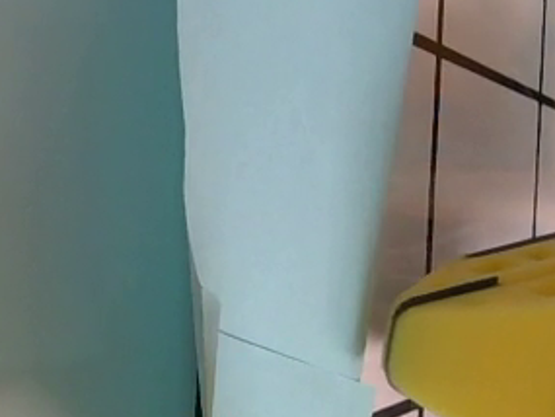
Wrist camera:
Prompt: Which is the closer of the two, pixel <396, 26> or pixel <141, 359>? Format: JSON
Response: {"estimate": "pixel <141, 359>"}

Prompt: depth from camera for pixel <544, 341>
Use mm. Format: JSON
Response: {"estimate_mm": 134}

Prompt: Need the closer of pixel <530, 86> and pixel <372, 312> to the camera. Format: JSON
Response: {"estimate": "pixel <372, 312>"}

